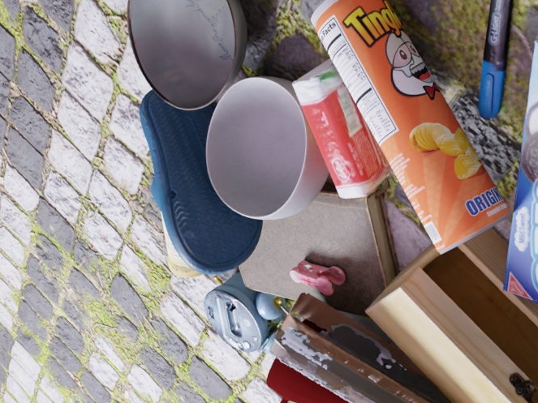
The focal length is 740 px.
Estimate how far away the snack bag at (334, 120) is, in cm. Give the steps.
Endpoints: (308, 72), (369, 195)
Actual size: about 11.8 cm
Size in the image = sqrt((369 - 308)^2 + (195 - 72)^2) = 137 px
Distance = focal length * actual size / size in the image = 740 * 11.8 / 137 = 63.7 cm
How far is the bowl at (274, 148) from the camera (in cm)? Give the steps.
Endpoints: (266, 77), (266, 220)
Actual size: about 13.6 cm
Size in the image = 220 - 77 = 143 px
Distance = focal length * actual size / size in the image = 740 * 13.6 / 143 = 70.4 cm
